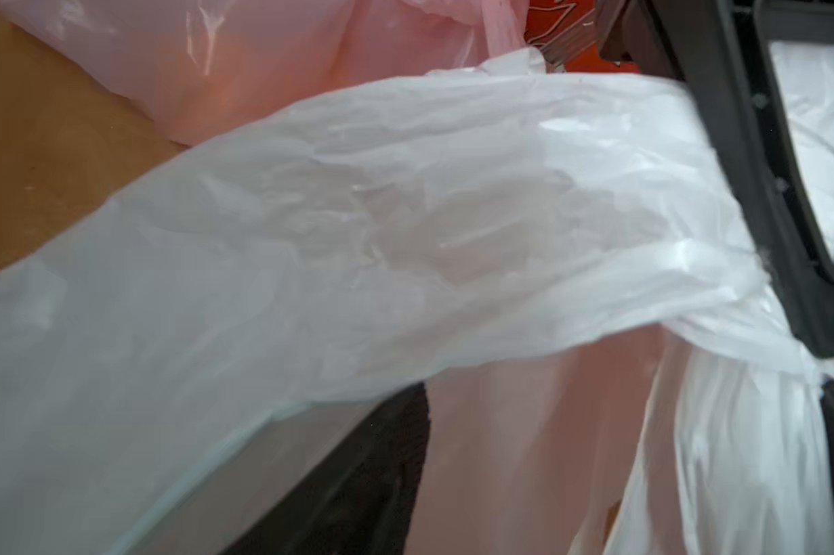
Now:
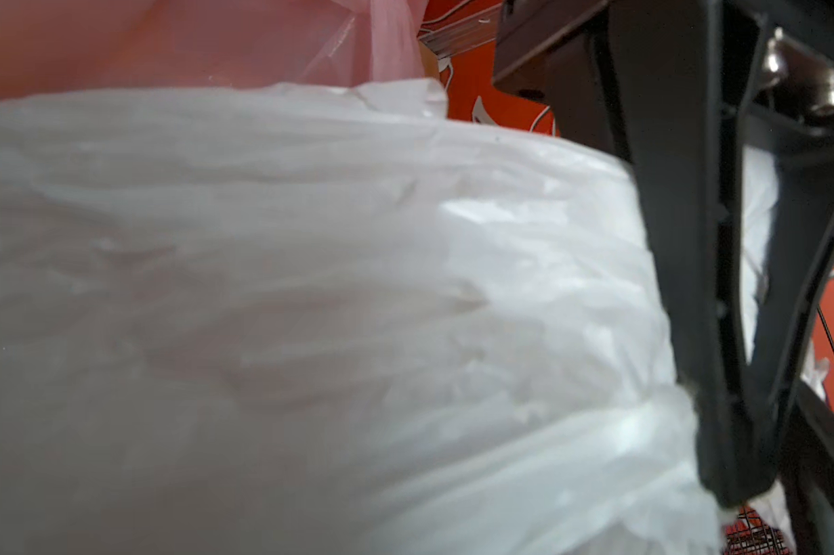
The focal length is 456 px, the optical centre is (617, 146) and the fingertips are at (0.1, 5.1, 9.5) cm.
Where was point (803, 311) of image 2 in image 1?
out of view
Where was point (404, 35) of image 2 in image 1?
[512, 35]
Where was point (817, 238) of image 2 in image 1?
out of view
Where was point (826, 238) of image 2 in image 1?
out of view
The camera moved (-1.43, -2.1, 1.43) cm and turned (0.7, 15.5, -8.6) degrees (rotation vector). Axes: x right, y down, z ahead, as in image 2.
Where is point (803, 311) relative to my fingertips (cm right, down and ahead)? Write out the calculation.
In image 1: out of view, so can't triangulate
Estimated depth ≈ 9.6 cm
Right of the camera ≈ 3.9 cm
Down from the camera ≈ 3.2 cm
From the fingertips = (right, down, depth) - fingertips = (3.9, 3.2, 9.6) - (0.1, 5.1, 9.5) = (3.8, -1.9, 0.1) cm
If I closed now, would that point be between the fingertips? maybe
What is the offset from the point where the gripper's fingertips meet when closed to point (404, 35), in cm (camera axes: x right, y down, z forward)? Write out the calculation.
In image 1: (512, 35)
Lens distortion: small
Corrected for the turn = (512, 35) rotated by (-0.7, -15.5, 8.6) degrees = (391, 4)
Parallax in y = 4 - 35 = -31 px
Pixels from centre = 4 - 146 = -142 px
Depth = (focal length * move down - pixels from centre * move ahead) / parallax = (456 * (-2.1) - (-142) * 1.43) / (-31) = (-957.6 - (-203.06)) / (-31) = -754.54 / (-31) = 24.3 cm
Right of the camera ≈ -11.4 cm
Down from the camera ≈ -5.5 cm
From the fingertips = (right, down, depth) - fingertips = (-11.4, -5.5, 24.3) - (0.1, 5.1, 9.5) = (-11.5, -10.6, 14.8) cm
If I closed now, would that point be between the fingertips? no
